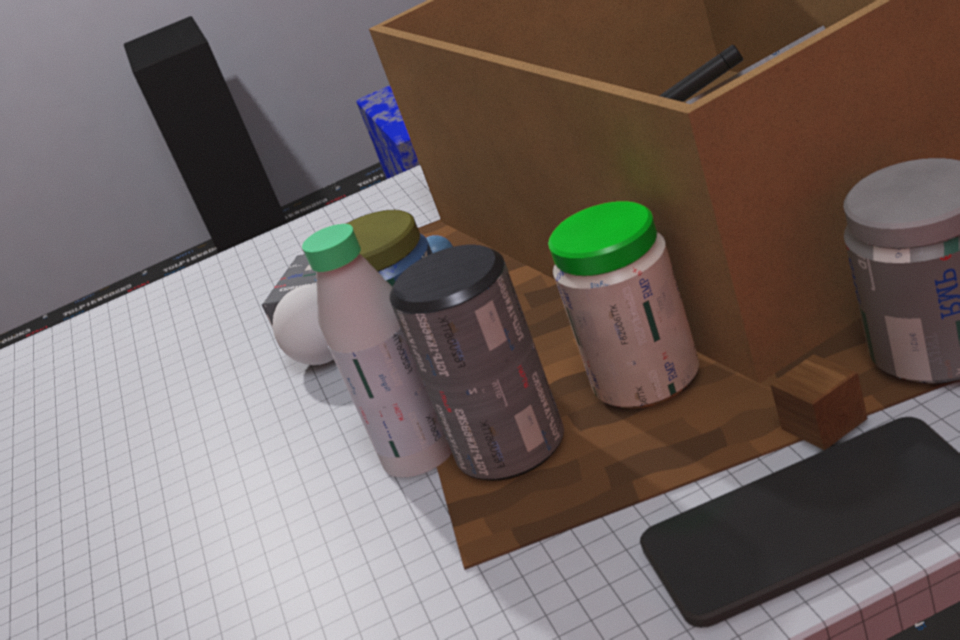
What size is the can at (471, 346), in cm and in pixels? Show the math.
Actual size ≈ 13.3 cm
Endpoints: (436, 252), (520, 475)
Size in the image = sqrt((520 - 436)^2 + (475 - 252)^2) = 238 px
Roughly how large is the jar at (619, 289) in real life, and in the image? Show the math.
Actual size ≈ 11.8 cm
Endpoints: (592, 207), (657, 403)
Size in the image = sqrt((657 - 592)^2 + (403 - 207)^2) = 206 px
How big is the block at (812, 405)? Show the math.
Actual size ≈ 4.9 cm
Endpoints: (782, 427), (857, 375)
Size in the image = sqrt((857 - 782)^2 + (427 - 375)^2) = 91 px
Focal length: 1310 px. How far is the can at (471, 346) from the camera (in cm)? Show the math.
Distance = focal length * actual size / size in the image = 1310 * 13.3 / 238 = 73.2 cm
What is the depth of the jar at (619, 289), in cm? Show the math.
Distance = focal length * actual size / size in the image = 1310 * 11.8 / 206 = 75.0 cm
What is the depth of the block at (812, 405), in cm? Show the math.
Distance = focal length * actual size / size in the image = 1310 * 4.9 / 91 = 70.5 cm
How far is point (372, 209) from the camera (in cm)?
115.3
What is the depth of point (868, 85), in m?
0.718
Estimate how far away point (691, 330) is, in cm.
78.5
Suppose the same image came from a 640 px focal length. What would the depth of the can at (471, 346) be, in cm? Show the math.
Distance = focal length * actual size / size in the image = 640 * 13.3 / 238 = 35.8 cm
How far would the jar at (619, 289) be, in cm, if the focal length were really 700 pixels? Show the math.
Distance = focal length * actual size / size in the image = 700 * 11.8 / 206 = 40.1 cm
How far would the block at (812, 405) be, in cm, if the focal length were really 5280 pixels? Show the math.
Distance = focal length * actual size / size in the image = 5280 * 4.9 / 91 = 284.3 cm
